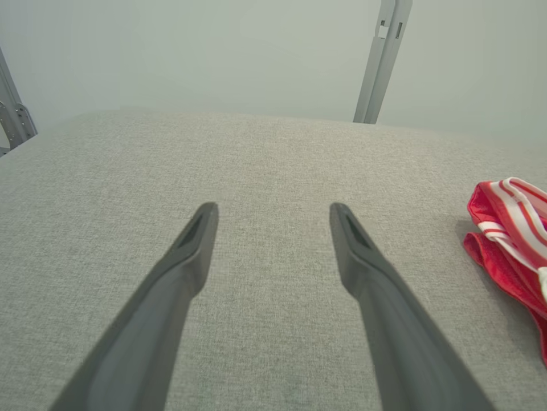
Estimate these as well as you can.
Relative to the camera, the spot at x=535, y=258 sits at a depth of 7.0 in.
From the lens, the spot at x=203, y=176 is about 11.3 in away.
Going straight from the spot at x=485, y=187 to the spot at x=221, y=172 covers 9.3 in.
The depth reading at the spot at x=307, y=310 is 7.4 in.
